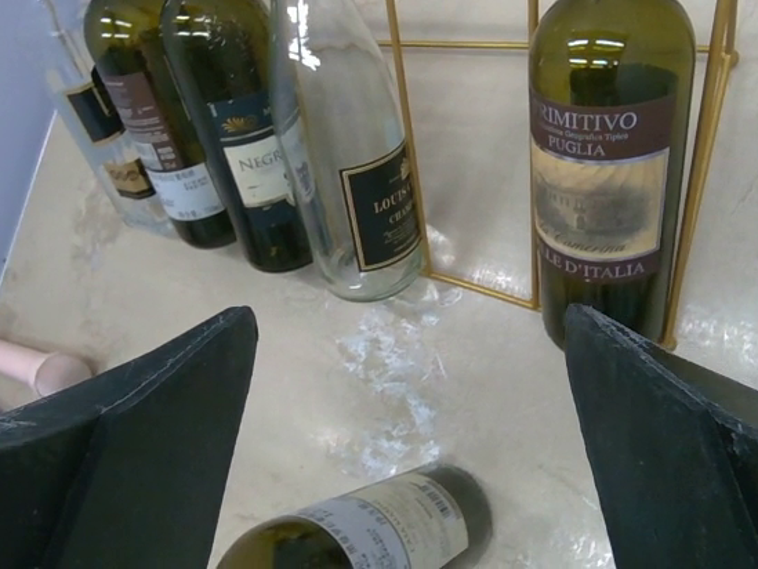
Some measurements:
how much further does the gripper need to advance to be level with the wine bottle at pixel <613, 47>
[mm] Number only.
148
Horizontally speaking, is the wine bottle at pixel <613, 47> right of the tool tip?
Yes.
